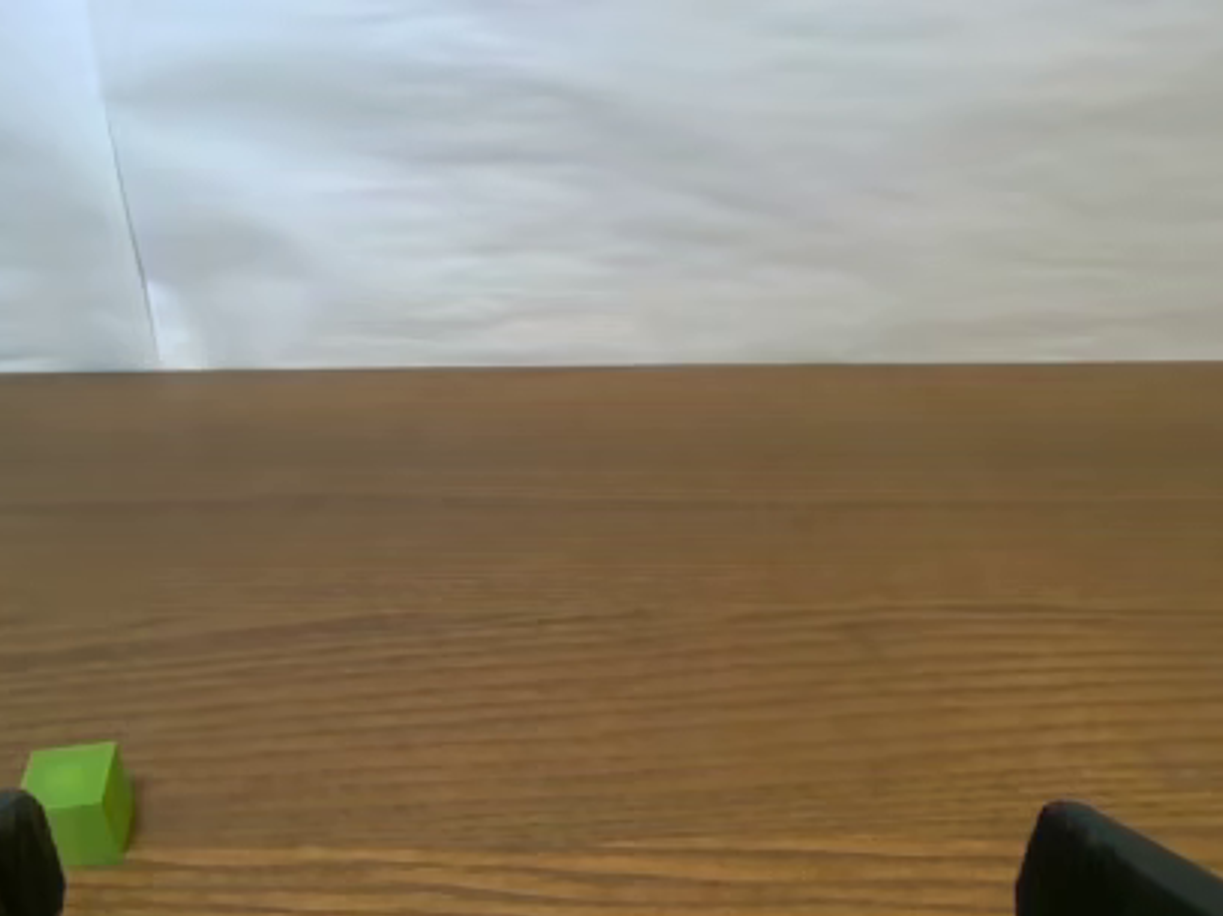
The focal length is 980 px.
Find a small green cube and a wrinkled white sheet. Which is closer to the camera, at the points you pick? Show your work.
Small green cube: at (73, 776), depth ≈ 30.1 cm
Wrinkled white sheet: at (455, 181), depth ≈ 56.3 cm
Depths: 30.1 < 56.3
Answer: small green cube
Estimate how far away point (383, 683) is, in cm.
37.4
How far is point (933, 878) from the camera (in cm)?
29.8
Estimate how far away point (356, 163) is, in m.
0.557
